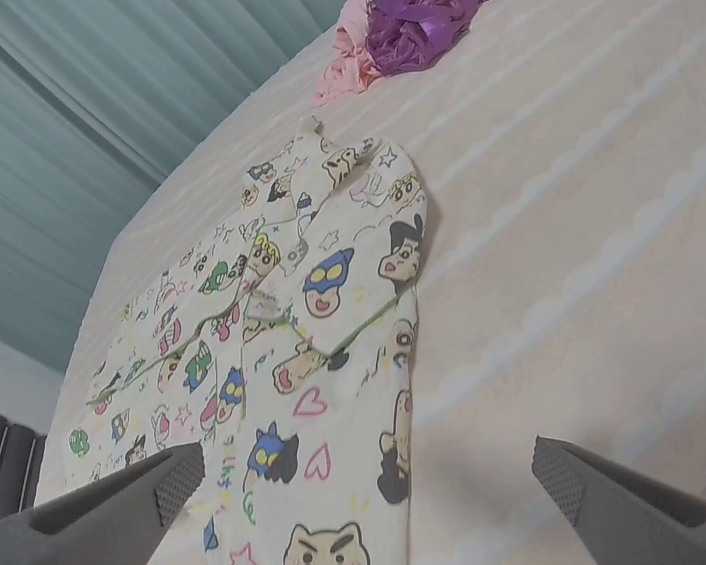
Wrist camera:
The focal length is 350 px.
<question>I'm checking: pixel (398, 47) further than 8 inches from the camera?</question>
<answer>yes</answer>
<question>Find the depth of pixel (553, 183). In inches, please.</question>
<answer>8.4 inches</answer>
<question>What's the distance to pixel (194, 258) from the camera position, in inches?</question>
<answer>21.3 inches</answer>
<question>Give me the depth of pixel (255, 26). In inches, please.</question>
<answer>51.6 inches</answer>
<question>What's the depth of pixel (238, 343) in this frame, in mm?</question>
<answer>328 millimetres</answer>
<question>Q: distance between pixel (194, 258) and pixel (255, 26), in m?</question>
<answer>1.342 metres</answer>
